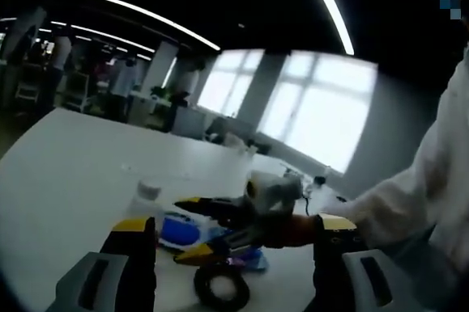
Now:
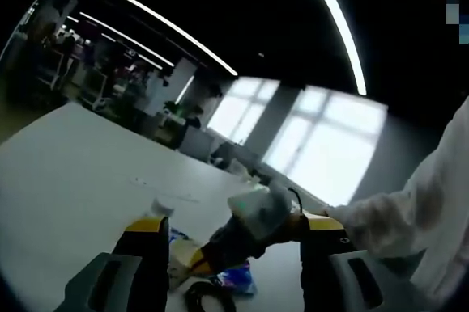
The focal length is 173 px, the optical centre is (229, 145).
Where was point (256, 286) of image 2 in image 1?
[267, 259]
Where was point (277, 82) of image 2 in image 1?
[261, 51]
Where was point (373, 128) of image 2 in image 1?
[365, 87]
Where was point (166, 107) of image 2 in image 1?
[153, 93]
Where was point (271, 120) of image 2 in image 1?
[260, 89]
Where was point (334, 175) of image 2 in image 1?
[332, 137]
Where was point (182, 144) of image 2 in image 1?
[174, 125]
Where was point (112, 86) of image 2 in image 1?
[95, 83]
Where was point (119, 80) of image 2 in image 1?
[102, 76]
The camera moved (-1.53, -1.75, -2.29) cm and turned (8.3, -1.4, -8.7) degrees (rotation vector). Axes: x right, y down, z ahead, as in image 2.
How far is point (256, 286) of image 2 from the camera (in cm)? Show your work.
Same point in image 1: (267, 259)
Lens distortion: too large to triangulate
Depth by eye ≈ 33.1 cm
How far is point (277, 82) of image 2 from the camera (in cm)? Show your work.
Same point in image 1: (261, 51)
Lens distortion: too large to triangulate
Depth by eye ≈ 366.4 cm
